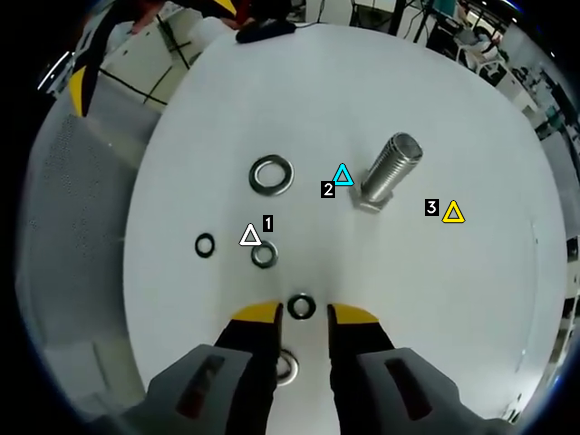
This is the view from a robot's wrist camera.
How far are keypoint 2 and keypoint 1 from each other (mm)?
roughly 82 millimetres
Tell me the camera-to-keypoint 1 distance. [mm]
roughly 133 millimetres
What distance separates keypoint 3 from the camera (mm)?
roughly 135 millimetres
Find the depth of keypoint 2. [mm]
roughly 144 millimetres
